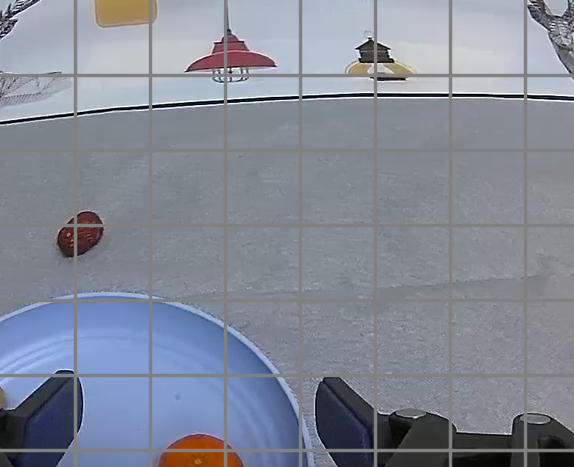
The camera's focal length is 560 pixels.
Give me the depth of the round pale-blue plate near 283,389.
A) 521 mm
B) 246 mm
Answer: B) 246 mm
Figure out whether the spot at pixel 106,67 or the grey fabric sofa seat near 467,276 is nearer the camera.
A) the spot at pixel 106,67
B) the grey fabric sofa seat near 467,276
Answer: B) the grey fabric sofa seat near 467,276
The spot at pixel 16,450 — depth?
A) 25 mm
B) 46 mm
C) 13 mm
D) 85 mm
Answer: D) 85 mm
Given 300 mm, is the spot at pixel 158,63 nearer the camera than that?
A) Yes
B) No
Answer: B) No
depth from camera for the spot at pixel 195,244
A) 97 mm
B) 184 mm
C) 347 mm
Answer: C) 347 mm
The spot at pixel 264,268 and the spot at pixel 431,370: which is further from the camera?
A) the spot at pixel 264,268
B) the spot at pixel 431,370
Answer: A) the spot at pixel 264,268
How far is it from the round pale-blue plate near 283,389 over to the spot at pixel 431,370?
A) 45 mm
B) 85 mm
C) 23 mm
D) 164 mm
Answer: B) 85 mm
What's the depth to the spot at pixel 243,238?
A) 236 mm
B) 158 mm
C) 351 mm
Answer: C) 351 mm
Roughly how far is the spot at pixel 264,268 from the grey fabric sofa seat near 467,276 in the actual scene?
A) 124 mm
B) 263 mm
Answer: A) 124 mm
